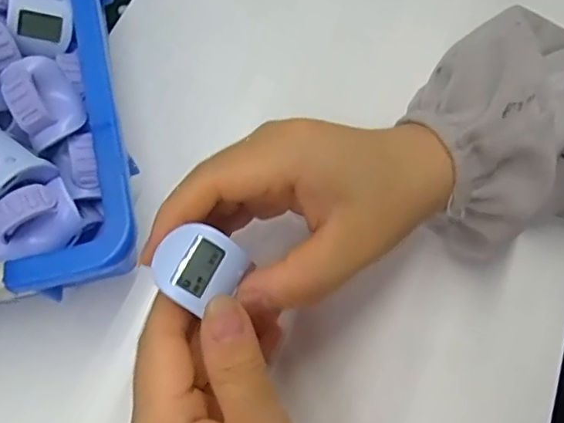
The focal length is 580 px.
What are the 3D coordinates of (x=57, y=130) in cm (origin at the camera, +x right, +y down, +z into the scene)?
(-10.3, -3.7, 26.4)

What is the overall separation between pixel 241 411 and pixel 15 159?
0.477 ft

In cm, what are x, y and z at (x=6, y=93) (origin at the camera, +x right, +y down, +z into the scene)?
(-12.4, -5.3, 25.7)

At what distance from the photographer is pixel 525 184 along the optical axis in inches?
9.97

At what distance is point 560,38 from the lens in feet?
1.10

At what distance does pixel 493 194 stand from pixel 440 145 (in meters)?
0.03

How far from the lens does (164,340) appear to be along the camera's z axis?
20.9 centimetres

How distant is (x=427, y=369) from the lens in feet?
0.94

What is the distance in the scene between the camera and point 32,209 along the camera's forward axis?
9.66 inches

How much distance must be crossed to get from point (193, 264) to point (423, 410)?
144mm

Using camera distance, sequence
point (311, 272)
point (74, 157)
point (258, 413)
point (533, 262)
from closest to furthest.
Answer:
point (258, 413)
point (311, 272)
point (74, 157)
point (533, 262)

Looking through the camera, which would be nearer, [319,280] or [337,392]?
[319,280]

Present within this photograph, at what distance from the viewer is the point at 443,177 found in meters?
0.25

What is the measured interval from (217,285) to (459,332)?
13.8 cm

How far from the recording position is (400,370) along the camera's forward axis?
288 millimetres

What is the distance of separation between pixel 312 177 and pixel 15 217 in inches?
5.02

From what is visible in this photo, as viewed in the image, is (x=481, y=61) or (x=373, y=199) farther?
(x=481, y=61)

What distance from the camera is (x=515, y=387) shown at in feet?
0.92

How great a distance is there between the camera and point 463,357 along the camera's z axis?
0.943 ft

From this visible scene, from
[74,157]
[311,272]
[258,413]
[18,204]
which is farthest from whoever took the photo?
[74,157]

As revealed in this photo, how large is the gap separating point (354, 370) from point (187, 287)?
115mm

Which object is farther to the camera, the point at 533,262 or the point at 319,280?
the point at 533,262

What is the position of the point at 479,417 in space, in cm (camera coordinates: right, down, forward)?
(9.4, 9.8, 27.7)
